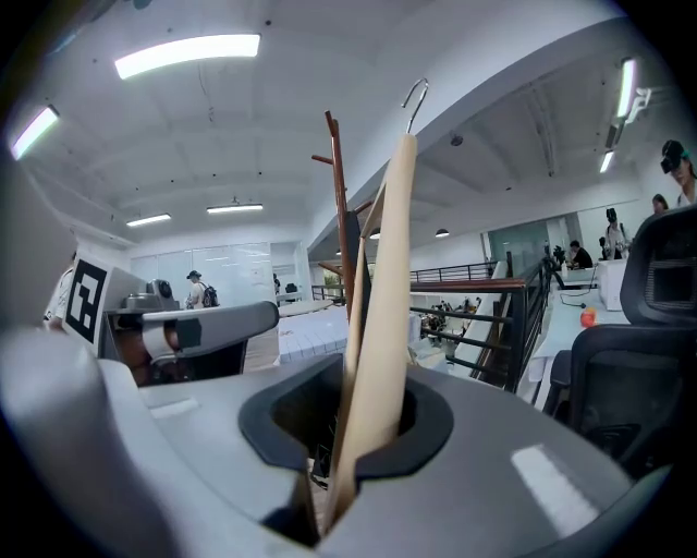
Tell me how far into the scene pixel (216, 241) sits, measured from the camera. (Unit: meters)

3.579

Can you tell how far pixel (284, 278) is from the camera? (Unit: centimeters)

475.1

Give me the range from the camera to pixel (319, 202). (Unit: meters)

3.396

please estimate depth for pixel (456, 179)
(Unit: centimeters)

361.2

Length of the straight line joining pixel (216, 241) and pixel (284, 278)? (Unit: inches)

86.4

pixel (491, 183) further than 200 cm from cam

yes

